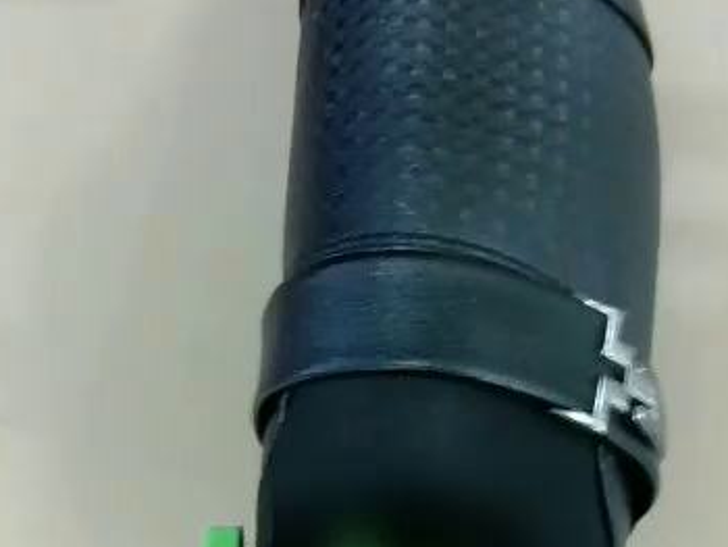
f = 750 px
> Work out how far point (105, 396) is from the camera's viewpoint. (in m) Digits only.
0.23
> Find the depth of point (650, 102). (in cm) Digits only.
16
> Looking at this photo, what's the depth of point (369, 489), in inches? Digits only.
4
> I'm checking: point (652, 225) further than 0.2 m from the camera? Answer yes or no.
no
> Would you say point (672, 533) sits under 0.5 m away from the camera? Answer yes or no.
yes
